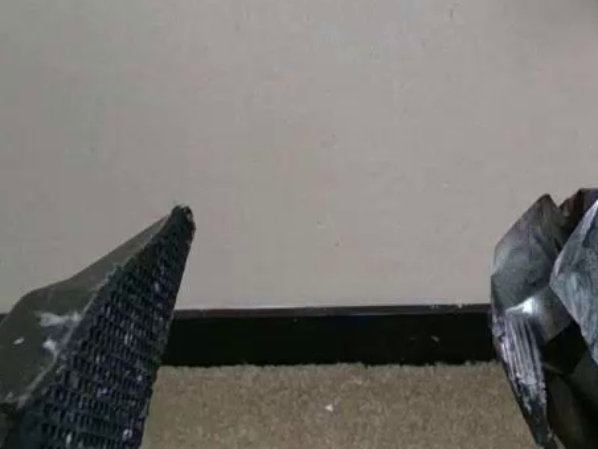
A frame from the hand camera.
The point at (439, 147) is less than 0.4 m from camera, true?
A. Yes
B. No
B. No
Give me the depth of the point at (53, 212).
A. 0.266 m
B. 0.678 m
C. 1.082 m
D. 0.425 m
B. 0.678 m
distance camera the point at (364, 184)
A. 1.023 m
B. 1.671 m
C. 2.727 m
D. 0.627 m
D. 0.627 m
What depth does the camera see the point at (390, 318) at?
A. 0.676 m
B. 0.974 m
A. 0.676 m
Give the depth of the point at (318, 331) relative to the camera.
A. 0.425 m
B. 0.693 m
B. 0.693 m
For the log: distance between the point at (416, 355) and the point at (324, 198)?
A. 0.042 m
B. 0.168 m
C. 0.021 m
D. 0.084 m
B. 0.168 m
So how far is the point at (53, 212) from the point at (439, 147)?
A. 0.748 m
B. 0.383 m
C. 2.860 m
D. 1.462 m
B. 0.383 m
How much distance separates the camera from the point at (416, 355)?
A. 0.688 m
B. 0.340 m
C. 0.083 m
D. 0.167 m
A. 0.688 m
